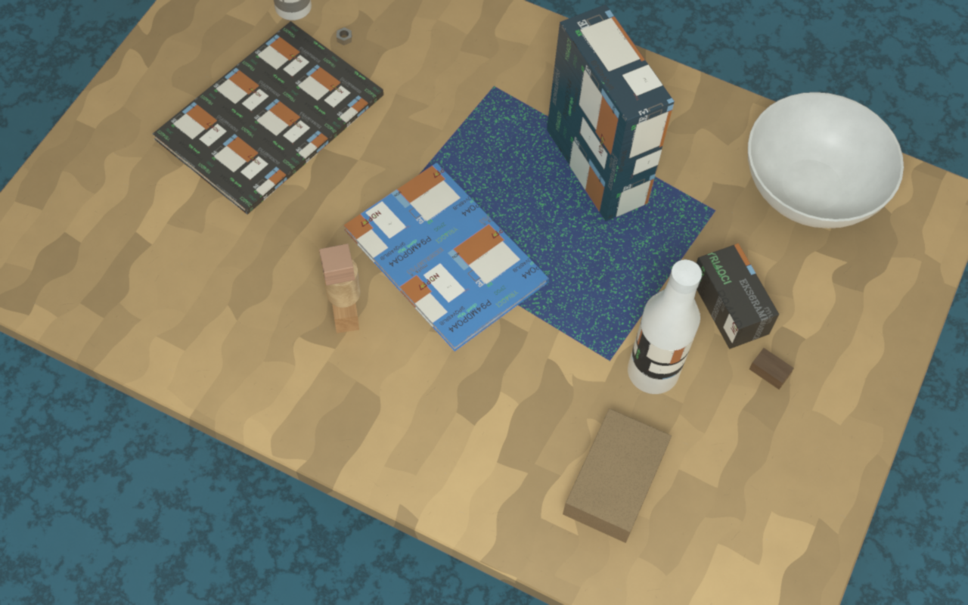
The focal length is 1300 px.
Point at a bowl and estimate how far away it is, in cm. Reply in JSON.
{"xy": [824, 159], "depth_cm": 164.4}
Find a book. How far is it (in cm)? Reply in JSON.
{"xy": [268, 116], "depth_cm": 164.1}
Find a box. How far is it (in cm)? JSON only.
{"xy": [616, 475], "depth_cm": 140.0}
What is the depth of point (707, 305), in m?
1.538
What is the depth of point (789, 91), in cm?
272.7
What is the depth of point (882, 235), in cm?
159.9
